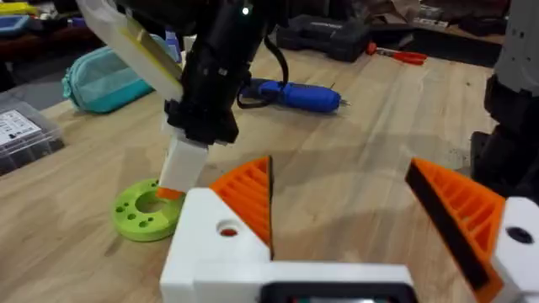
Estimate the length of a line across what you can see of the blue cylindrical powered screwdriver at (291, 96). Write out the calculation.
Real size ≈ 4.4 cm
Edge pixels: (290, 106), (294, 83)
Apparent size = √((294 − 290)² + (106 − 83)²) = 23 px
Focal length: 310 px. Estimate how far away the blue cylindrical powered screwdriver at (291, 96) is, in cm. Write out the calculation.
Distance = focal length × real size / apparent size = 310 × 4.4 / 23 = 59.3 cm
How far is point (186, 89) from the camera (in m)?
0.275
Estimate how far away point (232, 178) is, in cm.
18.0
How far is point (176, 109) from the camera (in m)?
0.267
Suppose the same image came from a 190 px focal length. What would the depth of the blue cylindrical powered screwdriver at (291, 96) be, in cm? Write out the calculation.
Distance = focal length × real size / apparent size = 190 × 4.4 / 23 = 36.3 cm
